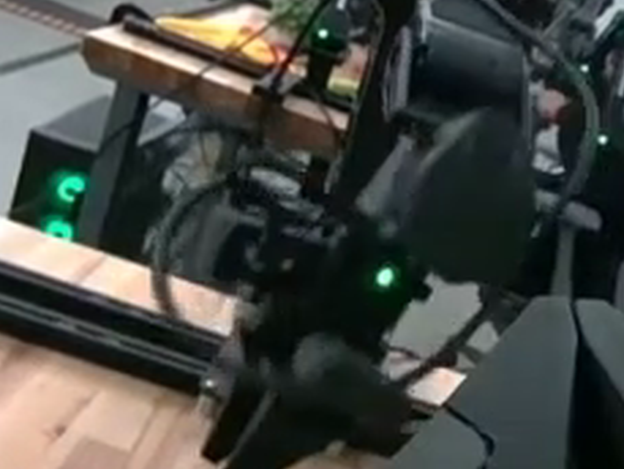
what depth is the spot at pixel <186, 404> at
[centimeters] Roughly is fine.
The spot at pixel <186, 404> is at a depth of 74 centimetres.

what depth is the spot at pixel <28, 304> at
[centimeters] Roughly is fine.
The spot at pixel <28, 304> is at a depth of 79 centimetres.

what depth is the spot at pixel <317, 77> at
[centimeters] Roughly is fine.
The spot at pixel <317, 77> is at a depth of 186 centimetres.

